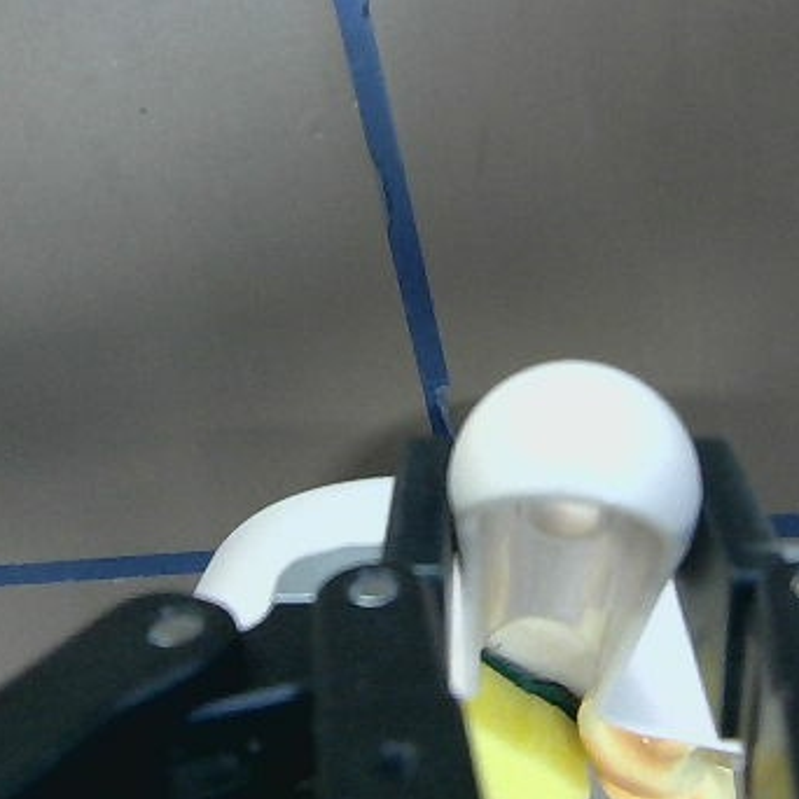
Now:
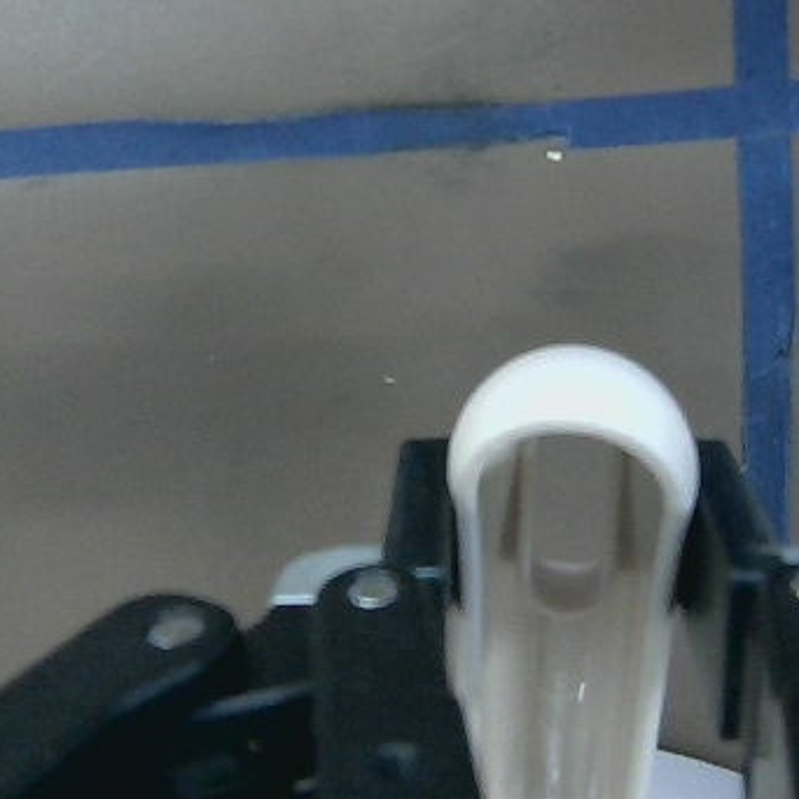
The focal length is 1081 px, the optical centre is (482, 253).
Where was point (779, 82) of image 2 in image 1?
out of view
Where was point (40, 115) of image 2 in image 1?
out of view
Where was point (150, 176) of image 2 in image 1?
out of view
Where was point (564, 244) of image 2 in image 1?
out of view
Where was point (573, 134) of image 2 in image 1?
out of view
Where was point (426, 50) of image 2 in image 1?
out of view
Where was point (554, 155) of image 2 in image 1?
out of view
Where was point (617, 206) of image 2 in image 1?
out of view
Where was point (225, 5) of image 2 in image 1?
out of view
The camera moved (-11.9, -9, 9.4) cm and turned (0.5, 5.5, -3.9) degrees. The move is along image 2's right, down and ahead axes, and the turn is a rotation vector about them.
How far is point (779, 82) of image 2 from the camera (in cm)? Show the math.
In image 1: out of view, so can't triangulate
Depth by eye ≈ 19.6 cm
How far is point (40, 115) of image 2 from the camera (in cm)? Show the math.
In image 1: out of view, so can't triangulate
Depth by eye ≈ 20.8 cm
